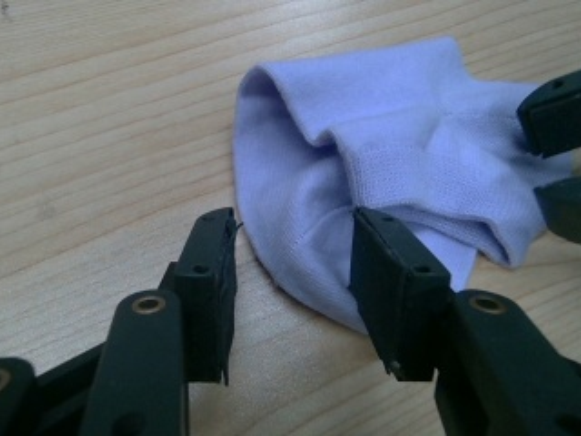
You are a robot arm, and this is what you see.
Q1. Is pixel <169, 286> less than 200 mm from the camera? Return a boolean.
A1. true

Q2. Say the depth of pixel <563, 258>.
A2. About 132 mm from the camera.

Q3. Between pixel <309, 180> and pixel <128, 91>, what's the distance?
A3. Somewhere around 84 mm.

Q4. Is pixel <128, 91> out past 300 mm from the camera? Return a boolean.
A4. false

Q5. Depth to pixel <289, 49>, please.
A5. Around 159 mm.

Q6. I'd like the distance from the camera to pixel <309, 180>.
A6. About 100 mm.

